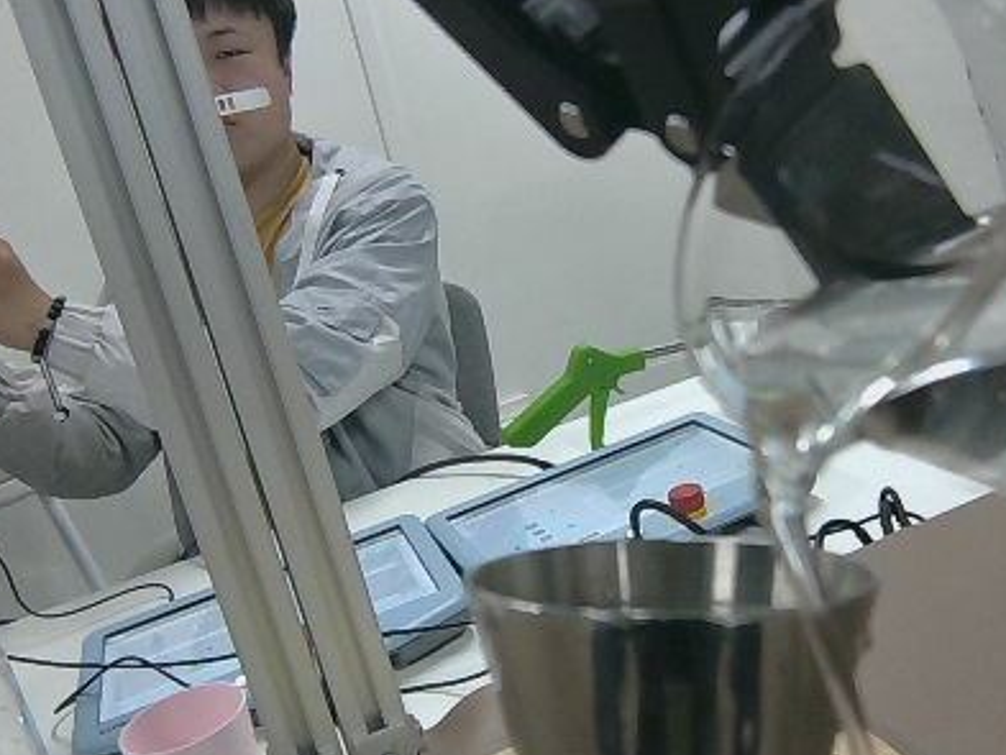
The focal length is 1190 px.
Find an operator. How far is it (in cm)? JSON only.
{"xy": [367, 310], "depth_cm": 127.9}
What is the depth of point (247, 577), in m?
0.518
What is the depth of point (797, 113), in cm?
13.9
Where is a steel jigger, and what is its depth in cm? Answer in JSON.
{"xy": [661, 723], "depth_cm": 12.0}
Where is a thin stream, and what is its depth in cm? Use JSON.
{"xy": [838, 707], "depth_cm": 13.0}
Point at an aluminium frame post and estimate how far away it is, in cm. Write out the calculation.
Pixel: (188, 285)
Endpoints: (115, 292), (258, 244)
Size in pixels = √((258 − 115)² + (292 − 244)²) = 151 px
Physical size ≈ 5.9 cm
Distance from the camera = focal length × physical size / size in pixels = 1190 × 5.9 / 151 = 46.5 cm
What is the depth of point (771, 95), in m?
0.141
